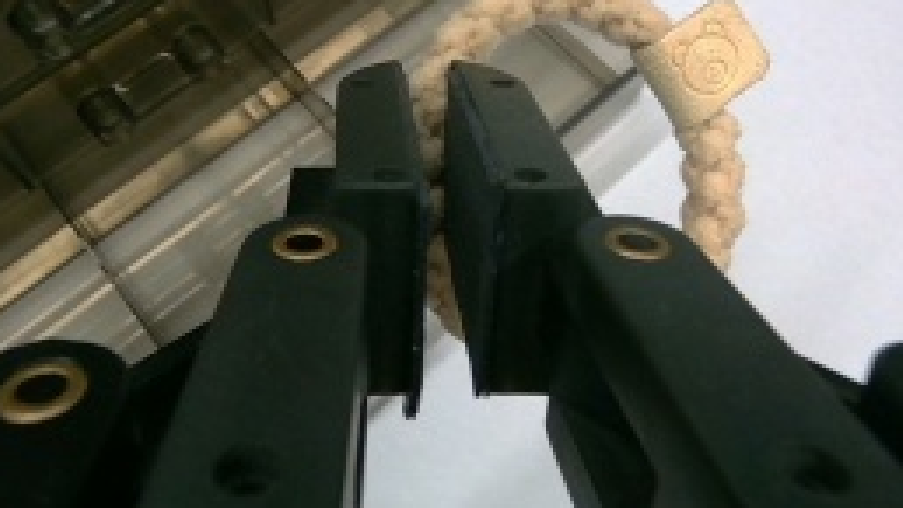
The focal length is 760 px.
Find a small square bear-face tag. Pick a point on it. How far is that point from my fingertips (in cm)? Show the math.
Where the fingertips would meet: pixel (439, 175), depth ≈ 11.2 cm
Small square bear-face tag: pixel (701, 64), depth ≈ 10.5 cm
Forward = object depth - fingertip depth = 10.5 - 11.2 = -0.7 cm
Right of the fingertips ≈ 3.6 cm
Down from the fingertips ≈ -1.5 cm
Distance = sqrt(forward^2 + right^2 + down^2) = sqrt((-0.7)^2 + 3.6^2 + (-1.5)^2) = 4.0 cm
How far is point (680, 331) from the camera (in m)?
0.061
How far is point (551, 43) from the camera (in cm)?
23.7
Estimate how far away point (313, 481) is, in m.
0.049
